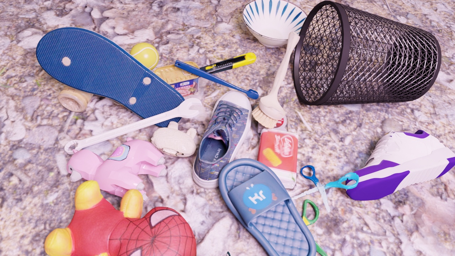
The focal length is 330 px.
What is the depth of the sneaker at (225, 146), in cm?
64.2
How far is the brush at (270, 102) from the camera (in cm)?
71.0
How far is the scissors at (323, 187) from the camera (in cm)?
60.3
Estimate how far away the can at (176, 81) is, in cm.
71.8
